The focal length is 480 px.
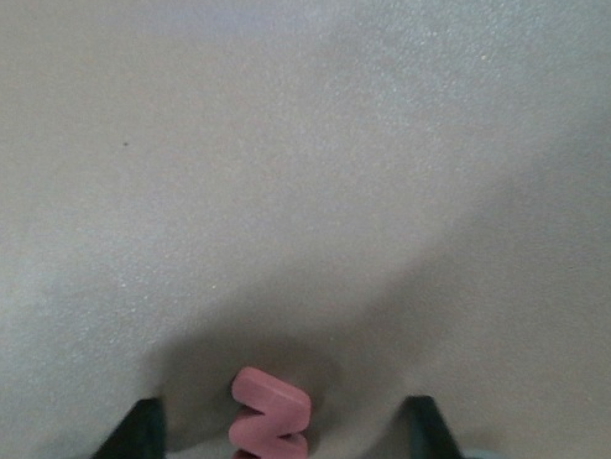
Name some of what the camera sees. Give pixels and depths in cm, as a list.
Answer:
- pink letter [269, 446]: 14.3 cm

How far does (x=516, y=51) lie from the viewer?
5.38 inches

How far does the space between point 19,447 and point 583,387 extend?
182 mm

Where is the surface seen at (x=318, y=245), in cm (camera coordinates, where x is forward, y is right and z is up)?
(14.5, 0.4, -0.5)

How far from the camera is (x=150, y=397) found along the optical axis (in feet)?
0.502

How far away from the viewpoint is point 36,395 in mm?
156

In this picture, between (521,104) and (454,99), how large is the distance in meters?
0.019

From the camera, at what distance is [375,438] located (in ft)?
0.489

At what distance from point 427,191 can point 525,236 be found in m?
0.032

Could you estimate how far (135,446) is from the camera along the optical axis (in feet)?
0.421

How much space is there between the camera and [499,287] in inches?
5.61

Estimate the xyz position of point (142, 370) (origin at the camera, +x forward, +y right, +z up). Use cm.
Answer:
(15.3, -5.2, -4.5)

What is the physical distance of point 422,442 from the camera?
12.9 centimetres

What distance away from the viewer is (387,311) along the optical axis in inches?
5.73

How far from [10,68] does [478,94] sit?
0.462ft
